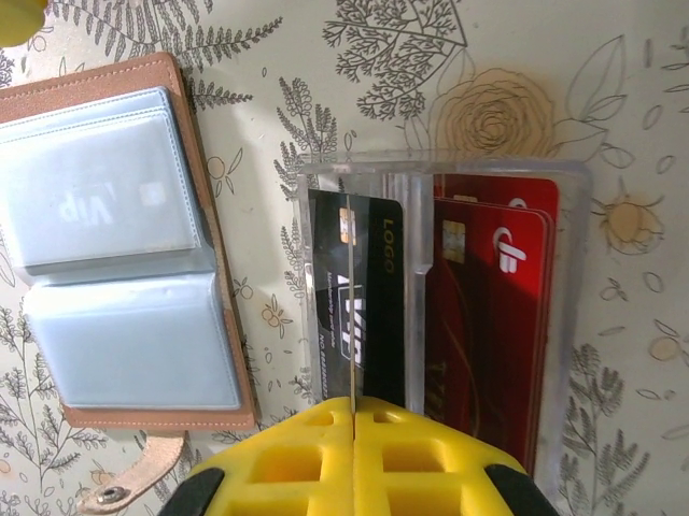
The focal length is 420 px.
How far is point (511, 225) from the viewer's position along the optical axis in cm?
9.5

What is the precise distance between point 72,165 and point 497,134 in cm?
16.3

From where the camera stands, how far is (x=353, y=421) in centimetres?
7.7

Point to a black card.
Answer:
(377,290)

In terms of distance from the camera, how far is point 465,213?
0.107 m

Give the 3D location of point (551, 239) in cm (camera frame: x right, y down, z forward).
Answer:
(4.3, -0.4, 8.8)

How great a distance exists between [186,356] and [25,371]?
0.355ft

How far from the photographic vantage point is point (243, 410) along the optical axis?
18.6 centimetres

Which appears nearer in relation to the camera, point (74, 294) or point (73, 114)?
point (73, 114)

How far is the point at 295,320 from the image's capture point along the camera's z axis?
0.577ft

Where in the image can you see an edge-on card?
(353,301)

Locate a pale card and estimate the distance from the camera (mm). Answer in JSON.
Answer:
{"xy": [102, 199], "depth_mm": 168}

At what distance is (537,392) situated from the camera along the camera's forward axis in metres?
0.098

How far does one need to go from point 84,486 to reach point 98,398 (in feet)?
0.249

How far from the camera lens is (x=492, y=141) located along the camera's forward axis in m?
0.142

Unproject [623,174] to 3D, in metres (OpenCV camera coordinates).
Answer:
(0.090, -0.027, 0.136)

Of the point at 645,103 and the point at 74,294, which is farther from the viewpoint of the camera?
the point at 74,294

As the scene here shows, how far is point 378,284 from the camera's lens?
0.378ft

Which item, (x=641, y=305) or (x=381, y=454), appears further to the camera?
(x=641, y=305)

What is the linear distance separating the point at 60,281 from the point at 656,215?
0.235 metres
